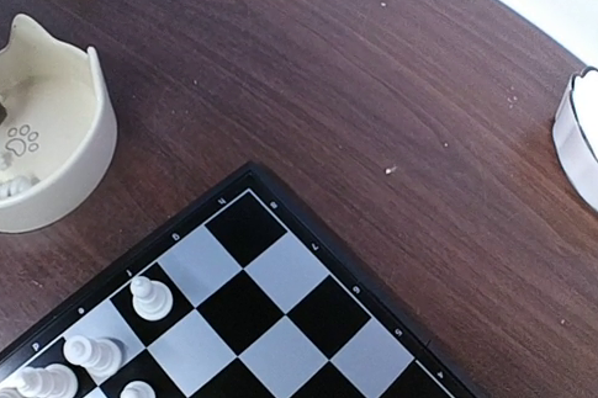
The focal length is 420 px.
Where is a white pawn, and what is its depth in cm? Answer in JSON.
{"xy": [153, 298], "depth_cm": 18.7}
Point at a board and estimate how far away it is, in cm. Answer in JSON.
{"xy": [279, 332], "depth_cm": 19.8}
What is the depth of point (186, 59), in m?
0.290
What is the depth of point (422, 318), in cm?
22.3
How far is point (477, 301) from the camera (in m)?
0.230
